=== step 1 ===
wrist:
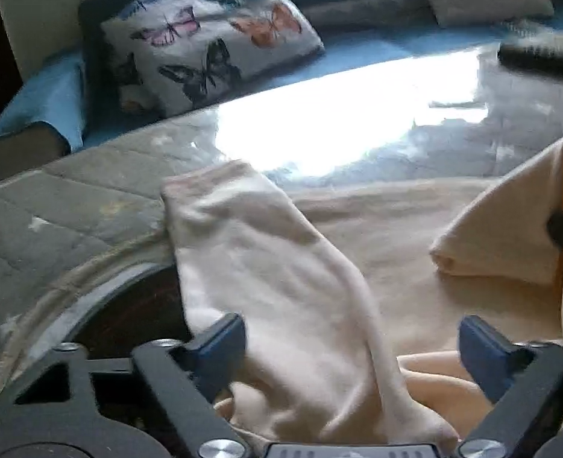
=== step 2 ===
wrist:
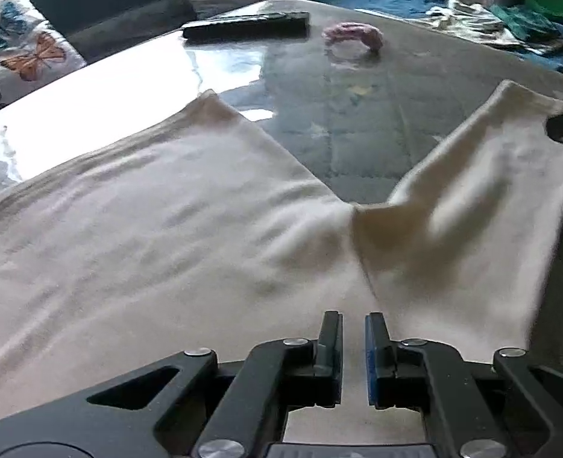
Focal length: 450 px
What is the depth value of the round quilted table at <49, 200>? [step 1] 15.6in
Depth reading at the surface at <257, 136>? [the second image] 12.2in
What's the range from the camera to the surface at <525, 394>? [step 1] 2.8in
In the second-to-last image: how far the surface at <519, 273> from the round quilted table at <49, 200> 15.8in
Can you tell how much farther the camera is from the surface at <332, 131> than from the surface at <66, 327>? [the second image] 4.4in
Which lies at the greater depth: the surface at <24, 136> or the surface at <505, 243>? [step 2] The surface at <24, 136>
